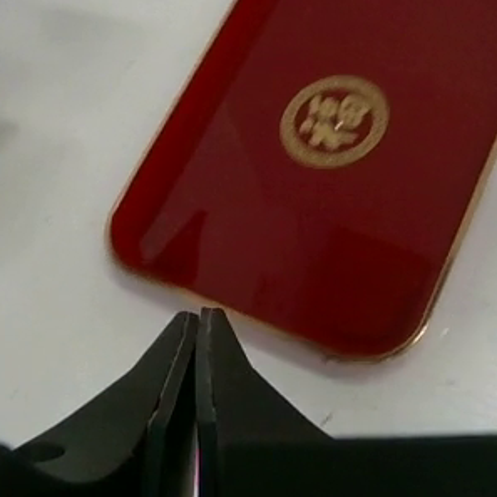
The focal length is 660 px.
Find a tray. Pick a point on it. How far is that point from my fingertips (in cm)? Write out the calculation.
Where the fingertips would meet: at (200, 325), depth ≈ 14.9 cm
Tray: at (303, 191), depth ≈ 33.5 cm
Forward = object depth − fingertip depth = 33.5 − 14.9 = 18.6 cm
Right of the fingertips ≈ 4.6 cm
Down from the fingertips ≈ -4.4 cm
Straight-line distance = √(forward² + right² + down²) = √(18.6² + 4.6² + (-4.4)²) = 19.7 cm
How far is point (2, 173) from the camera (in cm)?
40.7
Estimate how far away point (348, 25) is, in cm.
37.1
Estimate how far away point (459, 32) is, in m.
0.347
